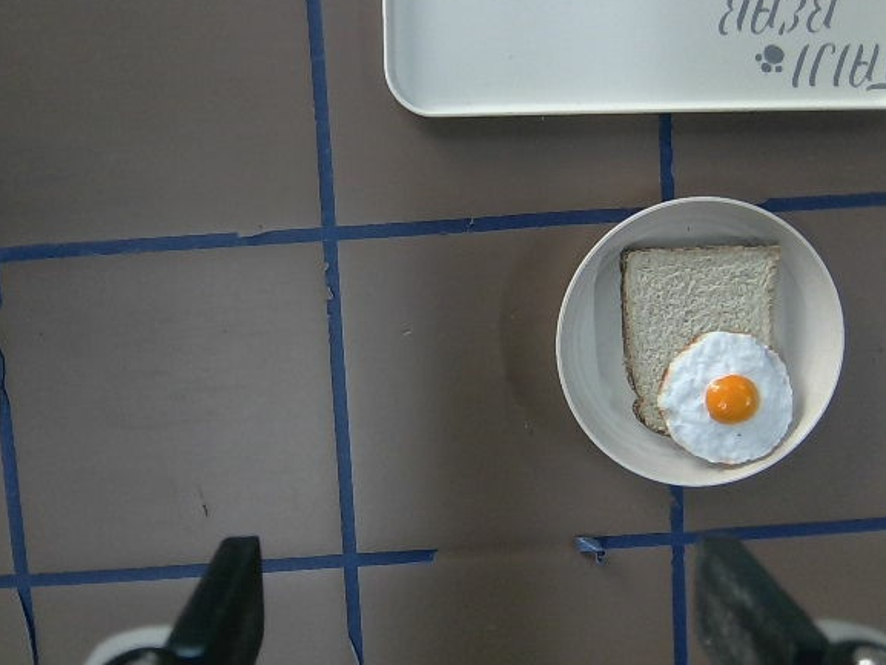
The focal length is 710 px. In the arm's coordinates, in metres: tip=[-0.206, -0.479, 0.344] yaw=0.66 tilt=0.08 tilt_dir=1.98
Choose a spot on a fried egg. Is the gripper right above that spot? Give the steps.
Fried egg: pixel (725, 395)
Where the gripper would land: (428, 363)
Gap right in the picture ≈ 0.199 m
Gap up in the picture ≈ -0.023 m
Picture right, in the arm's axes = (cos(yaw), sin(yaw)) = (cos(0.66), sin(0.66)) = (0.790, 0.613)
Picture up, in the arm's axes = (-sin(yaw), cos(yaw)) = (-0.613, 0.790)
Move = gap right · picture right + gap up · picture up = 0.199 · (0.790, 0.613) + (-0.023) · (-0.613, 0.790) = (0.171, 0.104) m
Target = tip + move = (-0.206, -0.479) + (0.171, 0.104) = (-0.035, -0.375) m
Distance to move = √(0.171² + 0.104²) = 0.200 m
Lined up (within 0.02 m)? 0.200 ≥ 0.02, so no
